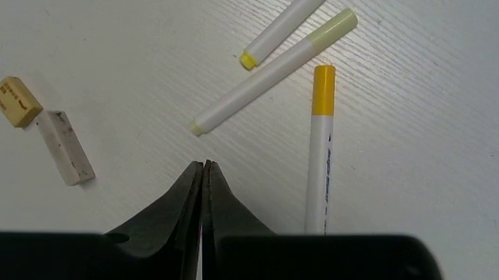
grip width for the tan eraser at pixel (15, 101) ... 1.0 in
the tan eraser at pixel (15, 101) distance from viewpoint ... 10.6 in
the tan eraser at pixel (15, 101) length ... 1.4 in
